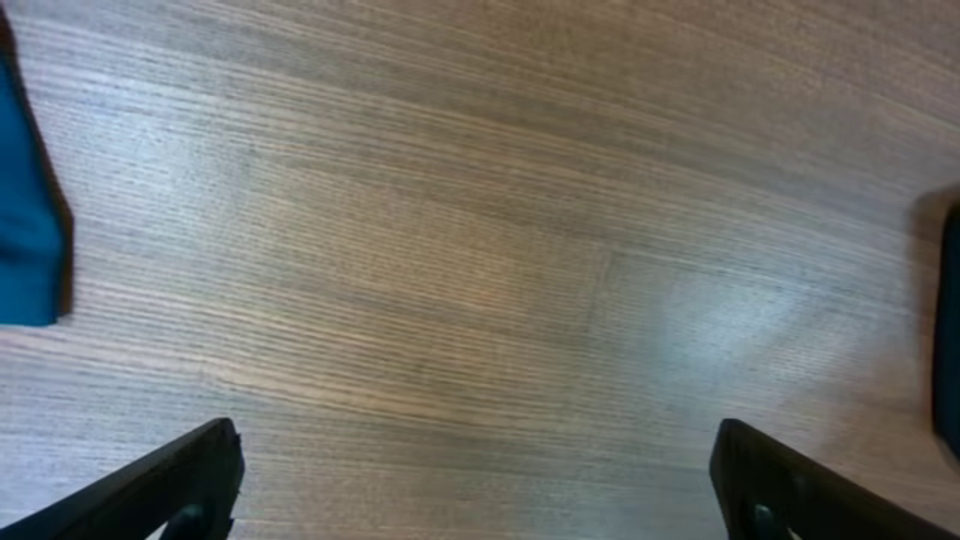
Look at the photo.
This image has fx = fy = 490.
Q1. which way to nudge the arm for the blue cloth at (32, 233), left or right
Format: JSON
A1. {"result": "left"}

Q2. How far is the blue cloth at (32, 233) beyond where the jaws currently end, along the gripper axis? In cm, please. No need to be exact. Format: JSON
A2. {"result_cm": 9}

